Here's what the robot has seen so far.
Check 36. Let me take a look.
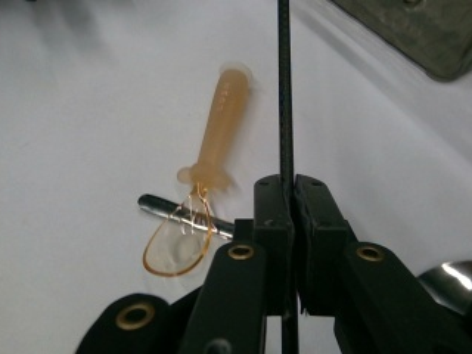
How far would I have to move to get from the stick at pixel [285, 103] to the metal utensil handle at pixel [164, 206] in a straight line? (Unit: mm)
They're about 87 mm apart.

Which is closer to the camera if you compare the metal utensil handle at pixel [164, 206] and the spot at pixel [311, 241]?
Looks like the spot at pixel [311, 241].

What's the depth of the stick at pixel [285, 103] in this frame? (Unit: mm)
Roughly 111 mm.

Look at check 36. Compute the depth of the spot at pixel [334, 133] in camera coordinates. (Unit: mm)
Somewhere near 174 mm.

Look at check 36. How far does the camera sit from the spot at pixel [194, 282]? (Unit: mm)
Looks like 146 mm.

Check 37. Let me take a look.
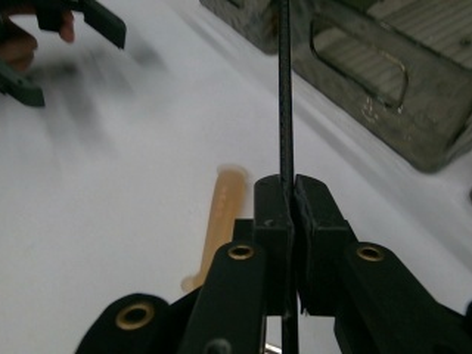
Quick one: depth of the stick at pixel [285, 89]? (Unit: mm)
Close to 112 mm.

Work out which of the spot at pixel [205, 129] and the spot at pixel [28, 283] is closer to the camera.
Closer: the spot at pixel [28, 283]

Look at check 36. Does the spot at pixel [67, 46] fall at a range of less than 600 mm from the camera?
Yes

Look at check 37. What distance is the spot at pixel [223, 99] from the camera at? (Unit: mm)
Estimated at 269 mm.

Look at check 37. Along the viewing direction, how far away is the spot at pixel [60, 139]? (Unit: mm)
The camera is 279 mm from the spot at pixel [60, 139].

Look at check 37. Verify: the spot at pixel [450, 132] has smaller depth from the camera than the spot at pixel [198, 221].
Yes

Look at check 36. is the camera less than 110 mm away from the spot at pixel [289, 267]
Yes

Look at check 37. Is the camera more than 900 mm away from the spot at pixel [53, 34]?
No

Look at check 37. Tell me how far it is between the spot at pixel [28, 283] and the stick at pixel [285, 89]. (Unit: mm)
That's roughly 195 mm.

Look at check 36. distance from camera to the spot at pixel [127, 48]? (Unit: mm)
249 mm, roughly.

